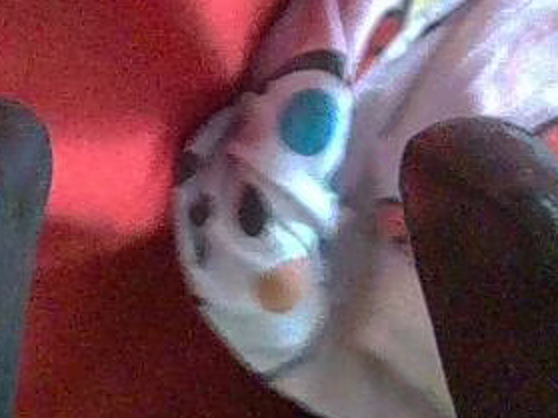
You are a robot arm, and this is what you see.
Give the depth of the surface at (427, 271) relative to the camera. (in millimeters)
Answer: 104 mm.
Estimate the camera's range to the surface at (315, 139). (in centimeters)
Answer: 25.8 cm.
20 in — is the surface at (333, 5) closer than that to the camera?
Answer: Yes.
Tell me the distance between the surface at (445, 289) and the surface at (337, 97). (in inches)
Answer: 6.6 in.
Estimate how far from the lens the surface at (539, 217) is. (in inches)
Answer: 3.1 in.
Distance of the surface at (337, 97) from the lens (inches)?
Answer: 10.2 in.
